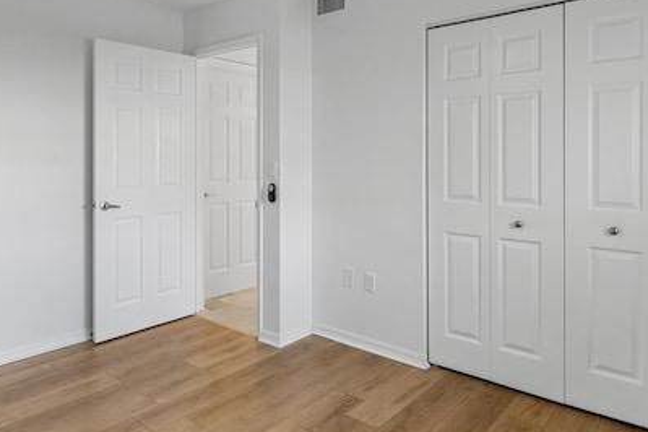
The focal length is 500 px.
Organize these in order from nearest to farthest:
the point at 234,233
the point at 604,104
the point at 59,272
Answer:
the point at 604,104 → the point at 59,272 → the point at 234,233

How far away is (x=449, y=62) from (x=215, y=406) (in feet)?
7.38

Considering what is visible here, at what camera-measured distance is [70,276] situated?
3.46 m

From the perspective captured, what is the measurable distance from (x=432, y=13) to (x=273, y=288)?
204 centimetres

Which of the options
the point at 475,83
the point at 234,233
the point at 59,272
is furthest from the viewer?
the point at 234,233

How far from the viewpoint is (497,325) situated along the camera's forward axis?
2808 mm

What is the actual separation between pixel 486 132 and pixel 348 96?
0.99 m

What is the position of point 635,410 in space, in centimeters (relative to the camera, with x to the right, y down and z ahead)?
(143, 88, 239)

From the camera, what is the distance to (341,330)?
3.51 metres

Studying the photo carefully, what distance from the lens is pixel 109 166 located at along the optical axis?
135 inches

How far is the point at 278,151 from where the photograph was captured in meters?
3.36

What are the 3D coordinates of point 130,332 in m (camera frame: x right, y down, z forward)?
(-1.37, 0.81, 3.67)

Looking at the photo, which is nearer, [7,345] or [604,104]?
[604,104]

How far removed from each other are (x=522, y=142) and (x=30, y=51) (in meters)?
3.03

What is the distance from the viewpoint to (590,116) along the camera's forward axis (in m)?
2.37

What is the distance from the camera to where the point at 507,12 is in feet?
8.47

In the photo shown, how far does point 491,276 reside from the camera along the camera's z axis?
9.21 ft

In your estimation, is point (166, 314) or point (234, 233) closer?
point (166, 314)

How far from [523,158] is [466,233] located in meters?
0.53

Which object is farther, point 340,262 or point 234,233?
point 234,233

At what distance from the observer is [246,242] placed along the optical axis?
492 centimetres

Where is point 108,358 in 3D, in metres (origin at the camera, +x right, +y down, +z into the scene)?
(-1.36, 0.88, 3.27)

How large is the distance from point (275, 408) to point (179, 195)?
1869mm
